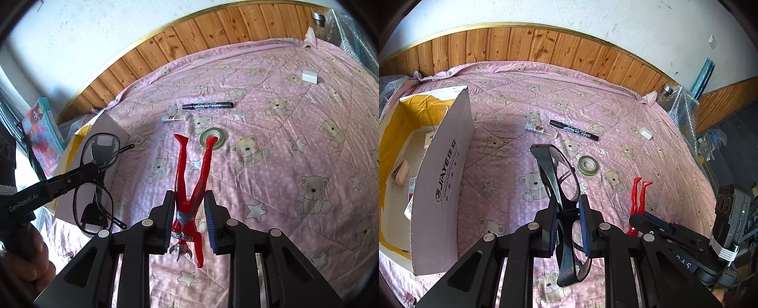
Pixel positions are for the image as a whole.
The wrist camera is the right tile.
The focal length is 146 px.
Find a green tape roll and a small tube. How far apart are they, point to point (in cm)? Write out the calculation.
Green tape roll: pixel (587, 165), depth ≈ 32.0 cm
Small tube: pixel (540, 129), depth ≈ 33.5 cm
Offset in the image plane ≈ 13.8 cm
Depth offset = 33.5 - 32.0 = 1.5 cm
Total distance = √(offset in the image plane² + depth offset²) = √(13.8² + 1.5²) = 13.9 cm
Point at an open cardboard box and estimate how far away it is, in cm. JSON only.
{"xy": [443, 166], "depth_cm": 14.8}
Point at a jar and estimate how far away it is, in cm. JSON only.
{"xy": [666, 91], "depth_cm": 57.9}
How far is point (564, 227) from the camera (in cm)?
10.4
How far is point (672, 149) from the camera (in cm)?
50.1
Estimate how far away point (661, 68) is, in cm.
55.1
